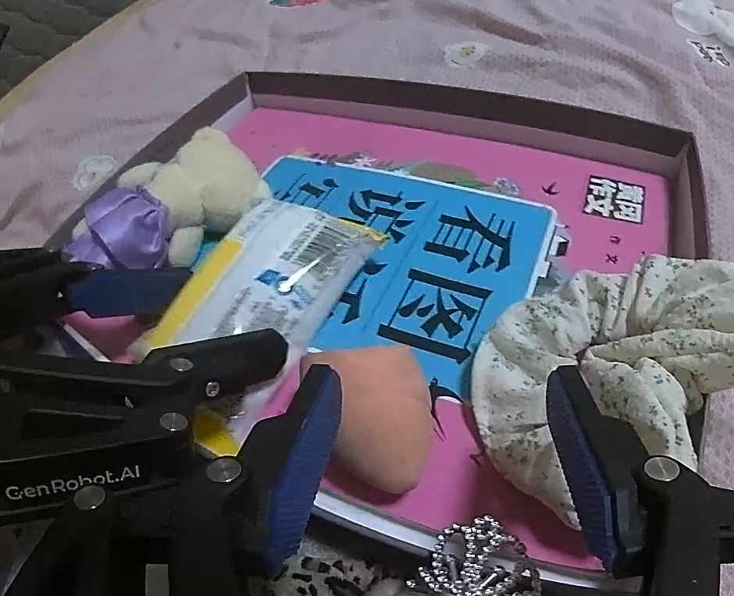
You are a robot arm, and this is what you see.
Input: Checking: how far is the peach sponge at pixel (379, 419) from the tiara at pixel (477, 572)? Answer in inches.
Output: 2.1 in.
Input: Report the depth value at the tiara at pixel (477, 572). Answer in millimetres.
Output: 96 mm.
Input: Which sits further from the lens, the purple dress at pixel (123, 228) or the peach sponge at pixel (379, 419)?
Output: The purple dress.
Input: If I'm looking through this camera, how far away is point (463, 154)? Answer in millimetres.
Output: 259 mm.
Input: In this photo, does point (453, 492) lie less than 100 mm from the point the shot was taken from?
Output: Nope.
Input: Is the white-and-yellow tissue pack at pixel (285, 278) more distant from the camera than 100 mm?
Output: Yep.
